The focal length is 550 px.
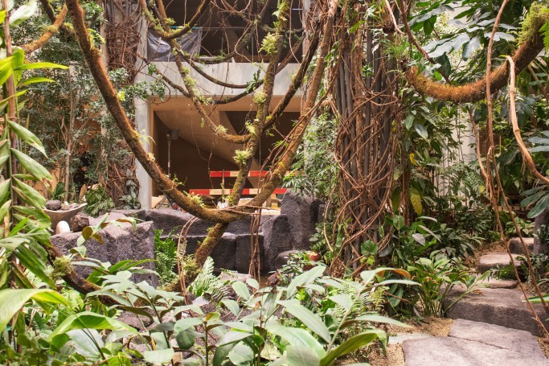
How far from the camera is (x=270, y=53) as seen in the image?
3465mm

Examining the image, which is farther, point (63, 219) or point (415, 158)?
point (63, 219)

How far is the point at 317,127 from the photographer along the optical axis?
480 cm

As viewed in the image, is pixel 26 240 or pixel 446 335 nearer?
pixel 26 240

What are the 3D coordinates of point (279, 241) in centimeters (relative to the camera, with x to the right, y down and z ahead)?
(7, 79, 751)

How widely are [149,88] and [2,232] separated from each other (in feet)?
20.6

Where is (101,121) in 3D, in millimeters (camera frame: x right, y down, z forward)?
(-2275, -809, 7337)

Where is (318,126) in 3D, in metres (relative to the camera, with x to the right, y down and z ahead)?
(0.39, -0.49, 4.78)

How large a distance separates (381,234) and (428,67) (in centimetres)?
109

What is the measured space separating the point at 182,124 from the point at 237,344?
1025cm

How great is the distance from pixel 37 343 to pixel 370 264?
85.4 inches

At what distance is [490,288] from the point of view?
13.4ft

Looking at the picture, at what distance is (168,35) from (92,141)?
3.63 m

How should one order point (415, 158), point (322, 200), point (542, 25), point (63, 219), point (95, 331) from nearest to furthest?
point (95, 331)
point (542, 25)
point (415, 158)
point (322, 200)
point (63, 219)

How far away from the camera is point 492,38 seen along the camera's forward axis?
159 centimetres

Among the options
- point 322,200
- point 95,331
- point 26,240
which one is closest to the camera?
point 26,240

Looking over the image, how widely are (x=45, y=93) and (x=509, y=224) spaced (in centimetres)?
567

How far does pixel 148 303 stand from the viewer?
165 cm

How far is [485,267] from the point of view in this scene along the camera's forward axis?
4857 millimetres

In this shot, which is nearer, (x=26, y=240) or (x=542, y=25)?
(x=26, y=240)

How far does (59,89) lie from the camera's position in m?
6.93

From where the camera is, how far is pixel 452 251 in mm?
4748

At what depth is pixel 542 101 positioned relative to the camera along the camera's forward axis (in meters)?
3.48
